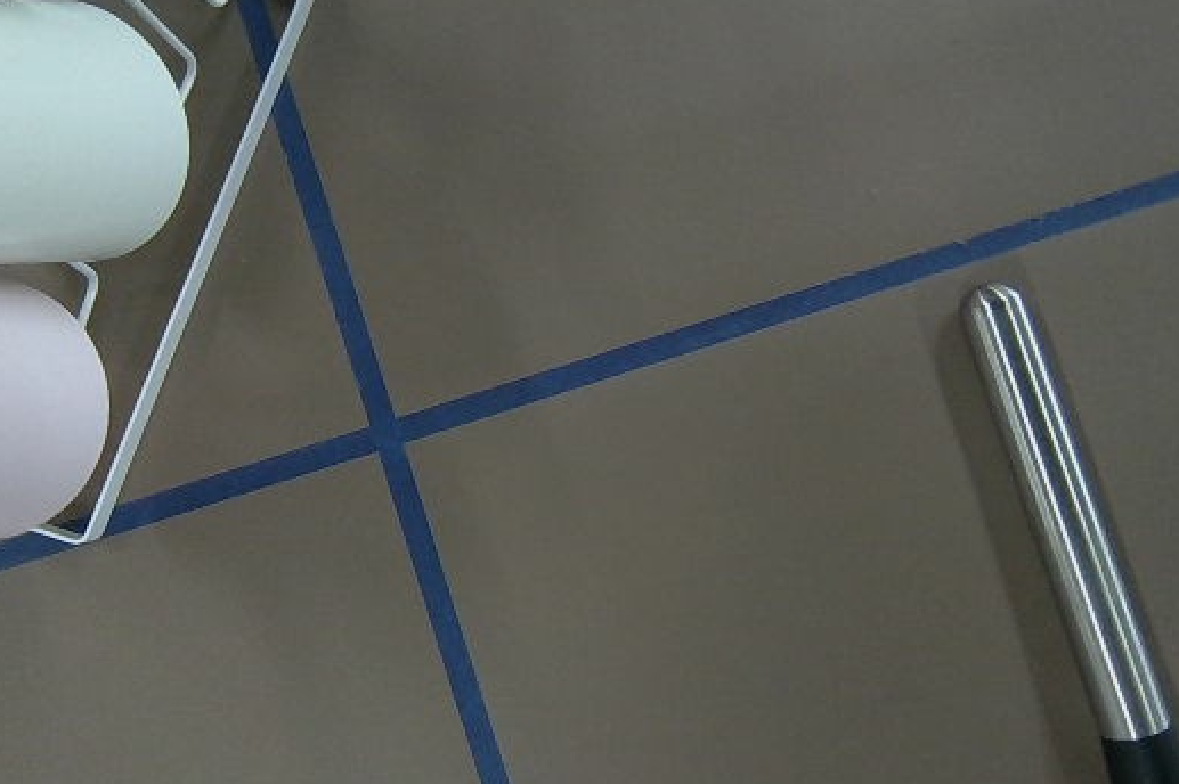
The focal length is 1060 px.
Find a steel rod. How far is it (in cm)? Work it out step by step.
Position in the image: (1070, 527)
Edges: (1048, 571), (1119, 546)
Span in pixels = √((1119 − 1048)² + (571 − 546)²) = 75 px
Actual span ≈ 2.8 cm
Distance = focal length × actual span ÷ span in pixels = 1060 × 2.8 ÷ 75 = 39.6 cm
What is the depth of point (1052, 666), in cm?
40.7
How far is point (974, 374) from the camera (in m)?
0.41
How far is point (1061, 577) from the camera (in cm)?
39.8
